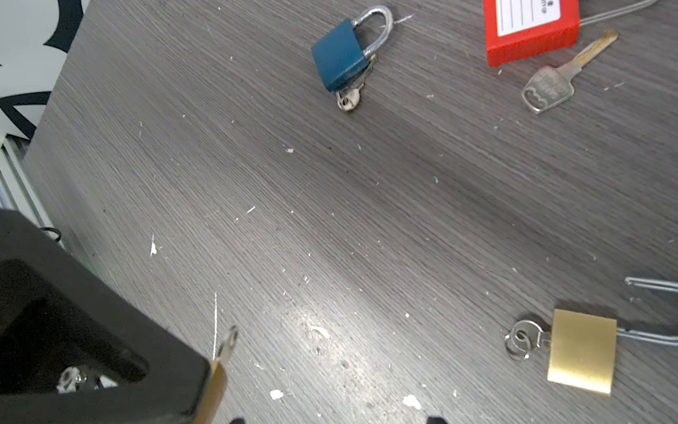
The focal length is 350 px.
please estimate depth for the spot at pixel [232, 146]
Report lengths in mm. The depth is 320 mm.
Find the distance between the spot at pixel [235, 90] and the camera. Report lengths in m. It's about 0.328 m away.
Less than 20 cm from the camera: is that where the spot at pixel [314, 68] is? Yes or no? no
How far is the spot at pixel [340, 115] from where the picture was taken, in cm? Its depth is about 27.1 cm.
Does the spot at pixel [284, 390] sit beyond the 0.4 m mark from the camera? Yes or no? no
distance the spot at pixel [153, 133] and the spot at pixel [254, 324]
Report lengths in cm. About 22.8 cm.
